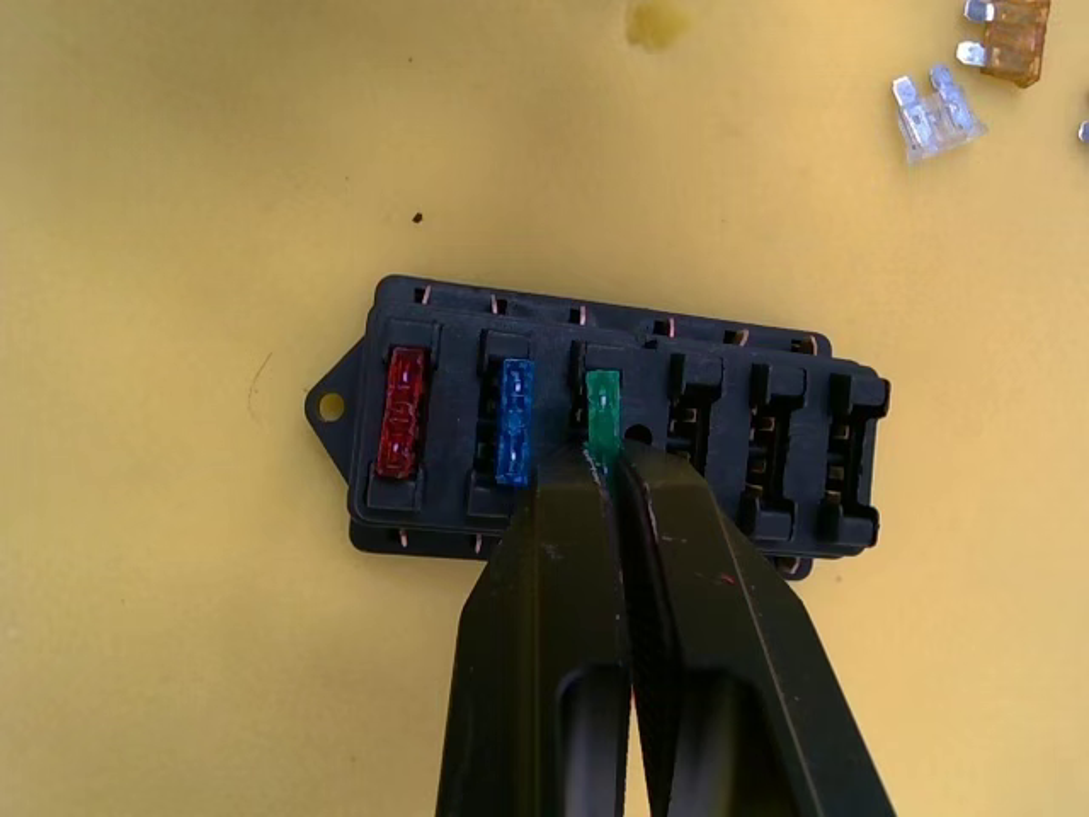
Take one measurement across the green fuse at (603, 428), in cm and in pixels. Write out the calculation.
True size ≈ 1.5 cm
Edges: (602, 370), (605, 465)
Size in pixels = sqrt((605 - 602)^2 + (465 - 370)^2) = 95 px
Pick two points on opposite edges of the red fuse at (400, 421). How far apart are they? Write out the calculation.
True size ≈ 2.0 cm
Edges: (394, 479), (408, 348)
Size in pixels = sqrt((408 - 394)^2 + (479 - 348)^2) = 132 px
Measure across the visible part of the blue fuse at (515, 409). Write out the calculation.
True size ≈ 2.0 cm
Edges: (512, 485), (517, 360)
Size in pixels = sqrt((517 - 512)^2 + (485 - 360)^2) = 125 px
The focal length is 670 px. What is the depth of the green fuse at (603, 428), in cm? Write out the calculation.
Depth = focal length * true size / size in pixels = 670 * 1.5 / 95 = 10.6 cm
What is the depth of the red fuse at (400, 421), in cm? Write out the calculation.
Depth = focal length * true size / size in pixels = 670 * 2.0 / 132 = 10.2 cm
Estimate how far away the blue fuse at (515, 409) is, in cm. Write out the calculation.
Depth = focal length * true size / size in pixels = 670 * 2.0 / 125 = 10.7 cm
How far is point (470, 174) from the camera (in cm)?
13.2
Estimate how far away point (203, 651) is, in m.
0.124
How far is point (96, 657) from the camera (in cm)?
12.1
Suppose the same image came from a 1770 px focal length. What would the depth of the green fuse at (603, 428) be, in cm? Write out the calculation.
Depth = focal length * true size / size in pixels = 1770 * 1.5 / 95 = 27.9 cm
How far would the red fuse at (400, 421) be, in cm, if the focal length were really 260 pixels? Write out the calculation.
Depth = focal length * true size / size in pixels = 260 * 2.0 / 132 = 3.9 cm
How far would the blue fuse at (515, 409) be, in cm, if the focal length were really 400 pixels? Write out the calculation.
Depth = focal length * true size / size in pixels = 400 * 2.0 / 125 = 6.4 cm
